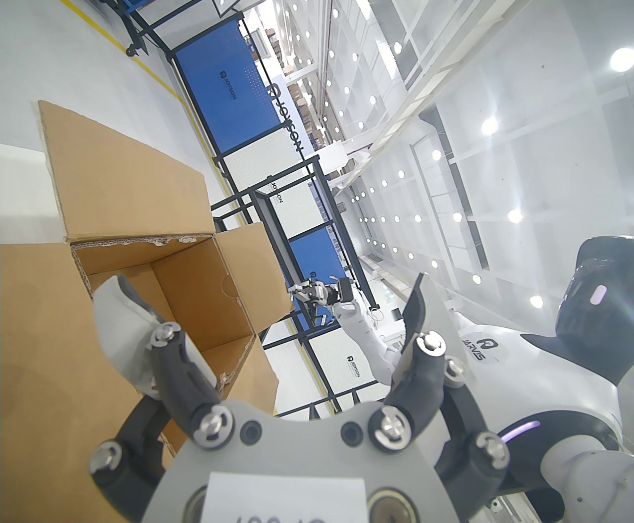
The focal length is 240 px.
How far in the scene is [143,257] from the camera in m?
0.382

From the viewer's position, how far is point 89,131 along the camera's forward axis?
213 mm

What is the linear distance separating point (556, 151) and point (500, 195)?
1.016 m

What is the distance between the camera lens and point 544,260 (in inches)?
137.86

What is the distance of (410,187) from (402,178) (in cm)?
30.1

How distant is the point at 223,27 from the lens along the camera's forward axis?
277.1cm

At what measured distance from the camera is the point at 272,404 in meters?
0.447

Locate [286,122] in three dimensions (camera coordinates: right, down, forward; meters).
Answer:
(-0.213, -1.881, 3.055)

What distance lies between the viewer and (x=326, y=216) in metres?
3.293

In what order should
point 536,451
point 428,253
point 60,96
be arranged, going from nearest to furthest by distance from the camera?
point 536,451
point 60,96
point 428,253

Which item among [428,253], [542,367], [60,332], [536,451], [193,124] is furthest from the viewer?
[428,253]

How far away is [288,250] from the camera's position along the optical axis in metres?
1.414

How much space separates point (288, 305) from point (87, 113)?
5.570 ft

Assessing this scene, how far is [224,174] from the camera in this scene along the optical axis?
10.388 ft

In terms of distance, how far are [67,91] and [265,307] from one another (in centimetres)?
170.0

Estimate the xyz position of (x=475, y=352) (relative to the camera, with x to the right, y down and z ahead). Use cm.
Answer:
(32.5, 16.2, 43.2)

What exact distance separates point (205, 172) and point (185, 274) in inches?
101.88

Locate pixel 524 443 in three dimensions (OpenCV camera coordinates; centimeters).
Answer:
(33.1, 26.5, 31.9)

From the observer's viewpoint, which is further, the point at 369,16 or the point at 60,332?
the point at 369,16

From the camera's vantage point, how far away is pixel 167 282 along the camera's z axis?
1.634ft

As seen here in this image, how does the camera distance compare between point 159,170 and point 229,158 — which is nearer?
point 159,170

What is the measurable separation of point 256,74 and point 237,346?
356.5 centimetres

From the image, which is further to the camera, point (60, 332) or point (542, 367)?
point (542, 367)
